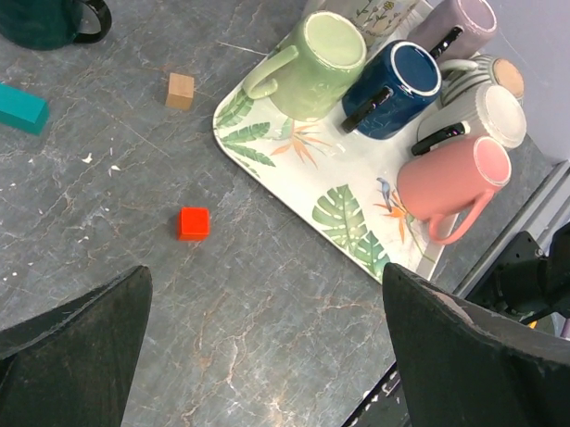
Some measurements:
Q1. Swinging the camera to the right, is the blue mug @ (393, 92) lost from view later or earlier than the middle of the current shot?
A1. later

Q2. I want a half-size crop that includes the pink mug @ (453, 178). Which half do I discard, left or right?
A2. left

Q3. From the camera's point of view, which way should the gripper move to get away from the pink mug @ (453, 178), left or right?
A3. left

